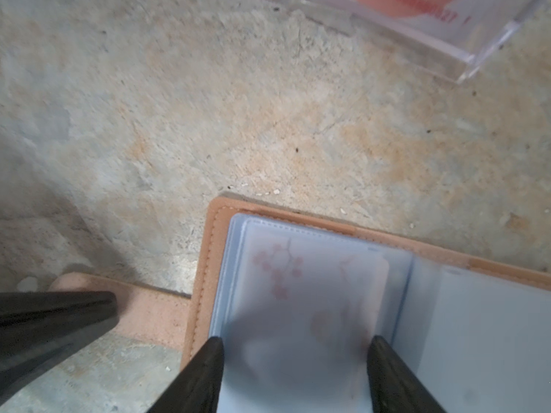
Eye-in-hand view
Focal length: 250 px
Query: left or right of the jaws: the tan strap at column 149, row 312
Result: Left
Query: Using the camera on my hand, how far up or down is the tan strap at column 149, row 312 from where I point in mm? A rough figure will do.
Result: Up by 3 mm
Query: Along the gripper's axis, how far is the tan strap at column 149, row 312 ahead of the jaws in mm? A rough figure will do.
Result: Around 13 mm
